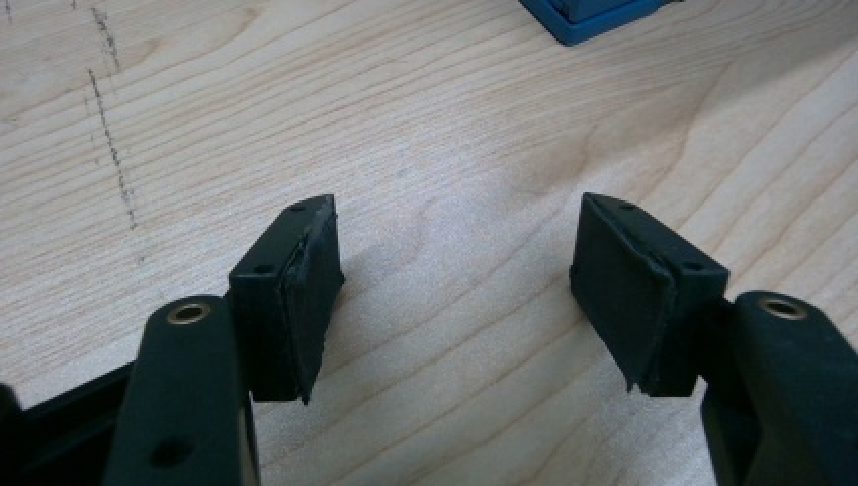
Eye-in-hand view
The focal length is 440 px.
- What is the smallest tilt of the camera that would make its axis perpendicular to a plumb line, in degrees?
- 64 deg
